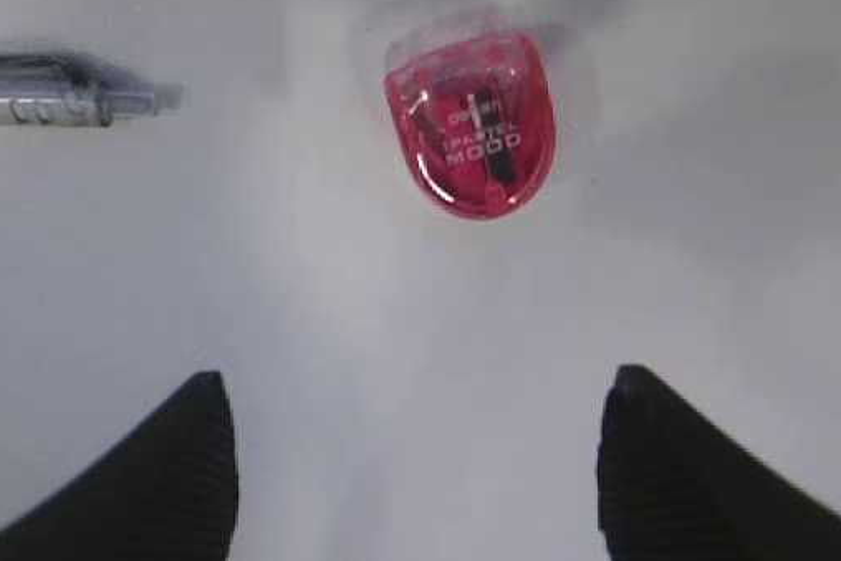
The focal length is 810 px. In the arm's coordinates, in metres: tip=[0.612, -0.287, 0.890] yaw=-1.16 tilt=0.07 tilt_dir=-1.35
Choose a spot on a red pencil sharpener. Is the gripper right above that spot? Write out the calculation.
Red pencil sharpener: at (469, 103)
Going straight down, the gripper lands at: (382, 168)
Error right in the picture ≈ 0.019 m
Error up in the picture ≈ 0.021 m
Picture right, in the arm's axes = (cos(yaw), sin(yaw)) = (cos(-1.16), sin(-1.16)) = (0.399, -0.917)
Picture up, in the arm's axes = (-sin(yaw), cos(yaw)) = (0.917, 0.399)
Move = error right · picture right + error up · picture up = 0.019 · (0.399, -0.917) + 0.021 · (0.917, 0.399) = (0.027, -0.009) m
Goal = tip + move = (0.612, -0.287) + (0.027, -0.009) = (0.639, -0.296) m
Distance to move = √(0.027² + (-0.009)²) = 0.028 m
Lined up (within 0.02 m)? 0.028 ≥ 0.02, so no
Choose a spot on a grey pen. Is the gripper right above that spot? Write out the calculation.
Grey pen: at (0, 88)
Going straight down, the gripper lands at: (382, 168)
Error right in the picture ≈ -0.085 m
Error up in the picture ≈ 0.023 m
Picture right, in the arm's axes = (cos(yaw), sin(yaw)) = (cos(-1.16), sin(-1.16)) = (0.399, -0.917)
Picture up, in the arm's axes = (-sin(yaw), cos(yaw)) = (0.917, 0.399)
Move = error right · picture right + error up · picture up = -0.085 · (0.399, -0.917) + 0.023 · (0.917, 0.399) = (-0.013, 0.087) m
Goal = tip + move = (0.612, -0.287) + (-0.013, 0.087) = (0.599, -0.200) m
Distance to move = √((-0.013)² + 0.087²) = 0.088 m
Lined up (within 0.02 m)? 0.088 ≥ 0.02, so no
